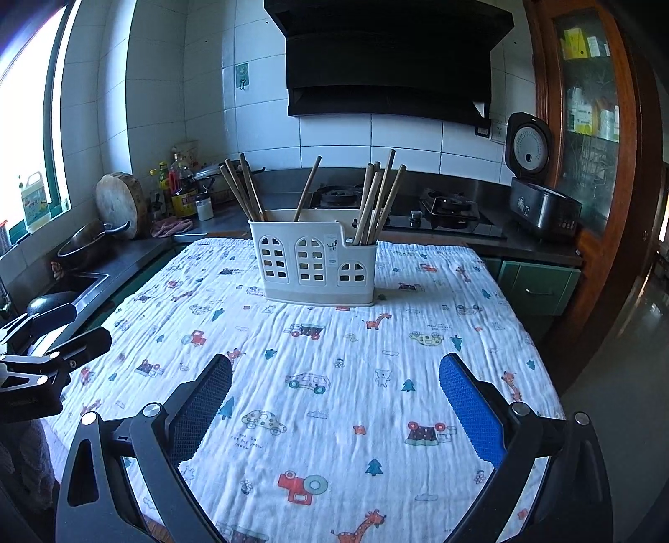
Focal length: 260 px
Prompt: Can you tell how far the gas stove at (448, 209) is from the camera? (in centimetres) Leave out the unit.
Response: 86.6

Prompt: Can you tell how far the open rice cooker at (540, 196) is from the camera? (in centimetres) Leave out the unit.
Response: 66.3

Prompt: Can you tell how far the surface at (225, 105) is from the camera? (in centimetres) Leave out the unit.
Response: 98.2

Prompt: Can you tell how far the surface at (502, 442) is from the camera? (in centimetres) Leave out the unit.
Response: 5.4

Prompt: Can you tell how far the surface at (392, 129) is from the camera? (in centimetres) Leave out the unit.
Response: 98.3

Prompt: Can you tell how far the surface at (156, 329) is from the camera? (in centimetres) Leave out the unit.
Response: 36.6

